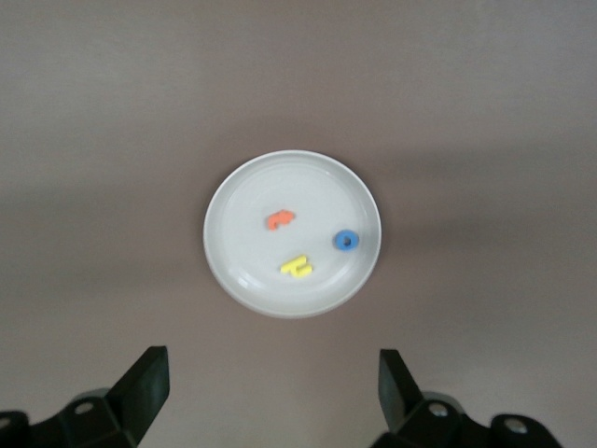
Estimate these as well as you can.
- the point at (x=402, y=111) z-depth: 38.8 centimeters.
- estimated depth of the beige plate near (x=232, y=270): 42.8 centimeters.
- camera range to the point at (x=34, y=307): 44.7 centimeters.
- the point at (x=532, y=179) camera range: 41.7 centimeters.
